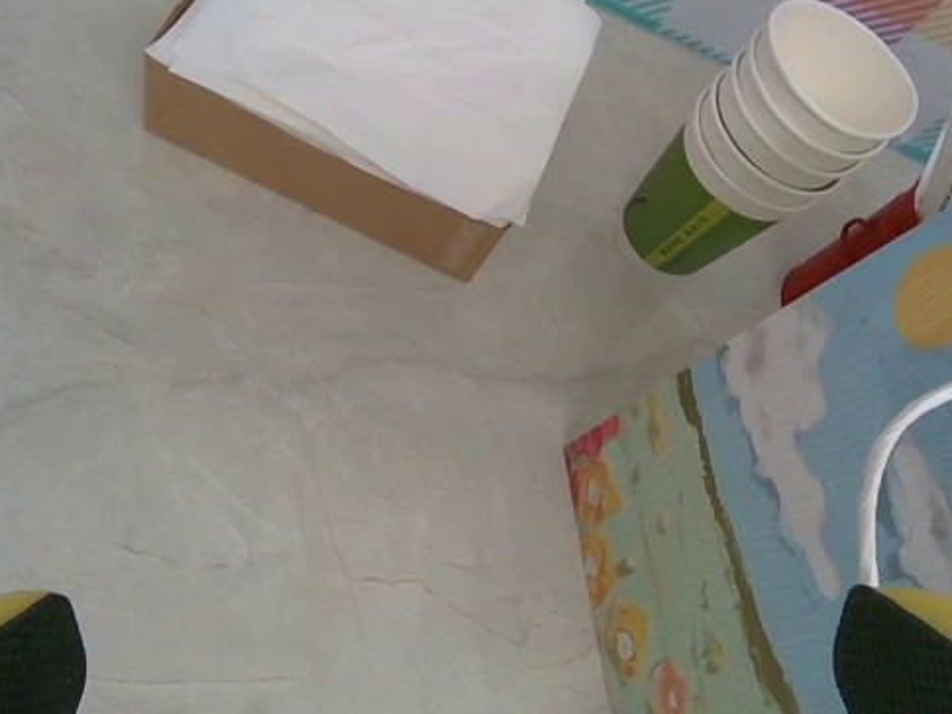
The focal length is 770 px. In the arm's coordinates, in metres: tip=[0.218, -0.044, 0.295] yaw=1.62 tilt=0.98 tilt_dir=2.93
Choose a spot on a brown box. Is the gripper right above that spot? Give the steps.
Brown box: at (185, 112)
Spot straight below the gripper: (220, 710)
Gap right in the picture ≈ -0.058 m
Gap up in the picture ≈ 0.285 m
Picture right, in the arm's axes = (cos(yaw), sin(yaw)) = (cos(1.62), sin(1.62)) = (-0.049, 0.999)
Picture up, in the arm's axes = (-sin(yaw), cos(yaw)) = (-0.999, -0.049)
Move = gap right * picture right + gap up * picture up = -0.058 * (-0.049, 0.999) + 0.285 * (-0.999, -0.049) = (-0.282, -0.072) m
New position = tip + move = (0.218, -0.044) + (-0.282, -0.072) = (-0.064, -0.116) m
Length of the move = sqrt((-0.282)^2 + (-0.072)^2) = 0.291 m
Lined up (within 0.02 m)? 0.291 >= 0.02, so no
